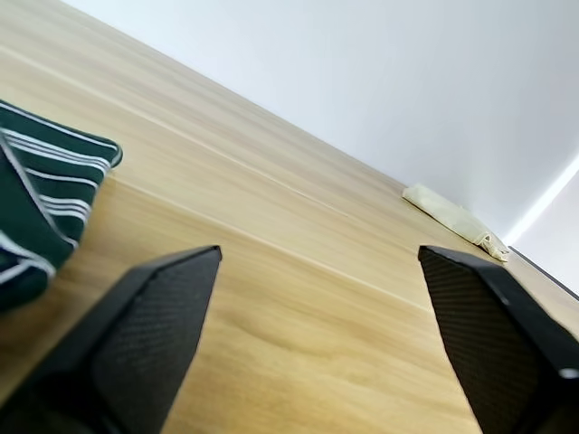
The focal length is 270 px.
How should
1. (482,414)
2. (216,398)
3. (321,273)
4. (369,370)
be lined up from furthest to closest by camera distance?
1. (321,273)
2. (369,370)
3. (216,398)
4. (482,414)

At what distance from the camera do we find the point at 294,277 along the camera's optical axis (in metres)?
0.177

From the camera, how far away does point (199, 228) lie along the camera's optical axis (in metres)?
0.169

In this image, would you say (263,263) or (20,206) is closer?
(20,206)

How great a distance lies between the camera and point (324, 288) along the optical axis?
182 mm

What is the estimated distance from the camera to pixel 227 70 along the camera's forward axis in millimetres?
542

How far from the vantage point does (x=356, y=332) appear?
0.162 m

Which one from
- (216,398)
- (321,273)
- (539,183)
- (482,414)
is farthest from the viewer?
(539,183)

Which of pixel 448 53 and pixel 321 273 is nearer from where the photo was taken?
pixel 321 273

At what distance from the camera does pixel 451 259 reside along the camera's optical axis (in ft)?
0.251

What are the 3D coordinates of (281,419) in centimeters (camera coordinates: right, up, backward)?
(-0.5, -7.1, -10.4)

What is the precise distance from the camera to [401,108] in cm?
60.2

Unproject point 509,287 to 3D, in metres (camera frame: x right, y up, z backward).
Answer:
(0.048, -0.013, -0.061)

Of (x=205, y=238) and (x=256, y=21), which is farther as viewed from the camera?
(x=256, y=21)

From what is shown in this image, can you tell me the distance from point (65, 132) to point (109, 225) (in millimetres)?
71

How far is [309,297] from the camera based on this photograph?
0.168 m

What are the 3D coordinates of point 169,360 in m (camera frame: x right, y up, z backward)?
(-0.032, -0.033, -0.070)

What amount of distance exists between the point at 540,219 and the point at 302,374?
891 millimetres

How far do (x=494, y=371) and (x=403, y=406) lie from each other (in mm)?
92

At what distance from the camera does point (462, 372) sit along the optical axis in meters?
0.072

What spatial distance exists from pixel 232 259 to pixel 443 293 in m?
0.114

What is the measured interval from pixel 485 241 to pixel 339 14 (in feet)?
1.640

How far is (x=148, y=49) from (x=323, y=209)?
473mm
